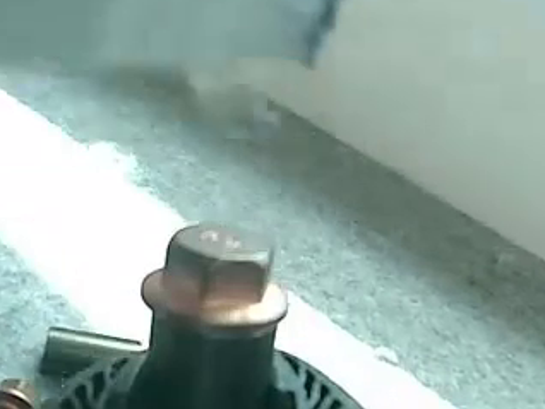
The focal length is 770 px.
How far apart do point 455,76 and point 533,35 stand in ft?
0.167

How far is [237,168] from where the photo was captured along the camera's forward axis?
0.449 metres

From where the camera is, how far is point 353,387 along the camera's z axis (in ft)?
1.060

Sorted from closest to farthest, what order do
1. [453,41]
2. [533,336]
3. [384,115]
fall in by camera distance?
[533,336]
[453,41]
[384,115]

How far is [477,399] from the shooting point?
34.4cm

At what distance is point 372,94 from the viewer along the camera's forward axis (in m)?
0.509

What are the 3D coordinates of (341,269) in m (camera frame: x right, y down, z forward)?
(0.036, 0.033, 0.396)

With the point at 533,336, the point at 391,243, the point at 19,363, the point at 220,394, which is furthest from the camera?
the point at 391,243

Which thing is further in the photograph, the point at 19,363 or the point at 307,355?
the point at 307,355

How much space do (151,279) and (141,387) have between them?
0.62 inches

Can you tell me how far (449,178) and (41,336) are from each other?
0.968ft

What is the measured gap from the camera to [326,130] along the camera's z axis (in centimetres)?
53.4

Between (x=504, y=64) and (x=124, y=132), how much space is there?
0.225 metres

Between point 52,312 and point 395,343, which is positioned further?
point 395,343

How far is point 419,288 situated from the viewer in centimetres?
40.5

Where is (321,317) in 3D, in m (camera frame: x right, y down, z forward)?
(0.023, 0.052, 0.356)

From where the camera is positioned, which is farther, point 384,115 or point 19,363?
point 384,115

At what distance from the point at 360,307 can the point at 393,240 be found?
0.075 meters

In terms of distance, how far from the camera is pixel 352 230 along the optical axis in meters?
0.432

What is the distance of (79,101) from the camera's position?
45.5cm

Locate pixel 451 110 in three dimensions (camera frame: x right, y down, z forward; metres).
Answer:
(0.111, -0.058, 0.483)

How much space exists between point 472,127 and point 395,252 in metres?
0.106

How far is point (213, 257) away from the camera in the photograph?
102mm
